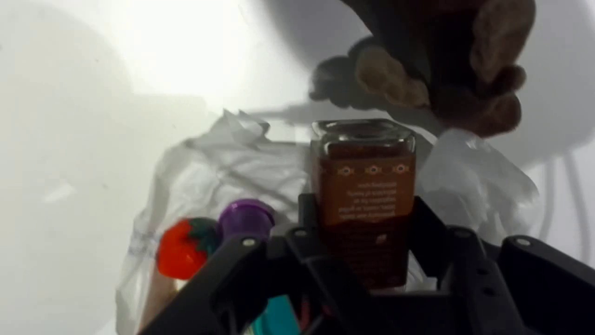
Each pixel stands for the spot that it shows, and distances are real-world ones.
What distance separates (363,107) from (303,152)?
0.071 meters

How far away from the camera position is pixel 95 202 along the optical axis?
0.279m

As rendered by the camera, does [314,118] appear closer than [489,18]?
No

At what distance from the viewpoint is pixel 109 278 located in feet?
0.983

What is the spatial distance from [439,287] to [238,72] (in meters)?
0.202

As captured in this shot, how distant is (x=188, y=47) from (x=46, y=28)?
98 mm

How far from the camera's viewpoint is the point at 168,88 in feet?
0.846

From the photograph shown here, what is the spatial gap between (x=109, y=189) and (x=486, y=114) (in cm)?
28.9

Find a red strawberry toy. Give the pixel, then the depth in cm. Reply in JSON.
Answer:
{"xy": [181, 251], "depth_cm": 24.8}

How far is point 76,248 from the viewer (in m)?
0.290

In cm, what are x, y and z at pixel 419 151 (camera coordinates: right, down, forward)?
(9.9, -1.4, 28.1)

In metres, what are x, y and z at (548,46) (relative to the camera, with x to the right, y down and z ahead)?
(0.193, -0.095, 0.264)

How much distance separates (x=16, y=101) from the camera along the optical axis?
0.833 ft

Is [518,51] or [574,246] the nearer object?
[518,51]

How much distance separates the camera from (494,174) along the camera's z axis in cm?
23.8

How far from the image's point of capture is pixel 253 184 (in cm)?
26.2

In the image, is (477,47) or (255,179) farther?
(255,179)

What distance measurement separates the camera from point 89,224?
285 mm
